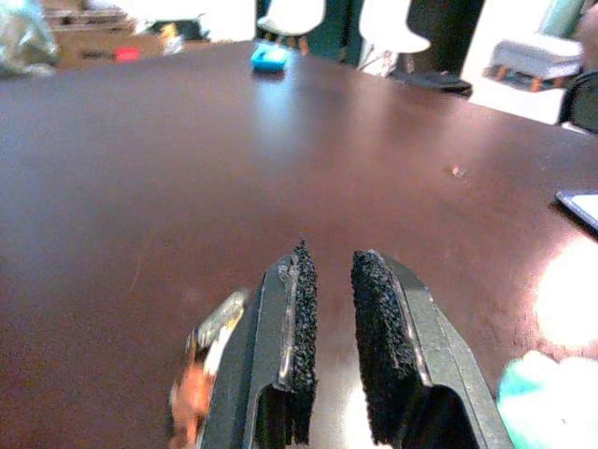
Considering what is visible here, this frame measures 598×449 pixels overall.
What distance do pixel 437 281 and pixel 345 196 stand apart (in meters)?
0.14

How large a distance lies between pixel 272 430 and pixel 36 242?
29.2 cm

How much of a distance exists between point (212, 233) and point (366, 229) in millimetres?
137

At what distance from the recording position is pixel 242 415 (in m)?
0.06

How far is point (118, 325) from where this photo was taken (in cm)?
22.3

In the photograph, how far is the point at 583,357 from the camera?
22.8 centimetres

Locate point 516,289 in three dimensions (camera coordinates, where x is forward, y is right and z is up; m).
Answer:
(0.286, 0.164, -0.053)

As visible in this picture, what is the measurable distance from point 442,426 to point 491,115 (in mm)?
763

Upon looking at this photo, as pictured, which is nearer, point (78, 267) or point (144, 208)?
point (78, 267)

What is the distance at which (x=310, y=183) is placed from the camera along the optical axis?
414 mm

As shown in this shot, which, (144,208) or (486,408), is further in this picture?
(144,208)

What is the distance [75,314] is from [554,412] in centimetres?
25.8

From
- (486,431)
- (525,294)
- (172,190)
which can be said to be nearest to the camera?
(486,431)

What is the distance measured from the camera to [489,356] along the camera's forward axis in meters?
0.22

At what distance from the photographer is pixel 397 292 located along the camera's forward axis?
8.3 cm

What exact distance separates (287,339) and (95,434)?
148 mm

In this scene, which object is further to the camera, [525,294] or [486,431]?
[525,294]

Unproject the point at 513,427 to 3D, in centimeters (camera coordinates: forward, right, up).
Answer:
(15.9, 9.0, -8.7)

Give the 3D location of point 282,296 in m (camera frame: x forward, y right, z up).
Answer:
(0.083, -0.004, -0.017)

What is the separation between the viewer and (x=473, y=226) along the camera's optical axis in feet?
1.21

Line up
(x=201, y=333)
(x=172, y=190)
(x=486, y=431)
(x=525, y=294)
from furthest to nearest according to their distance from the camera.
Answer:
(x=172, y=190), (x=525, y=294), (x=201, y=333), (x=486, y=431)

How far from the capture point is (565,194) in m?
0.44

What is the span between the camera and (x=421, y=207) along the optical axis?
397 millimetres
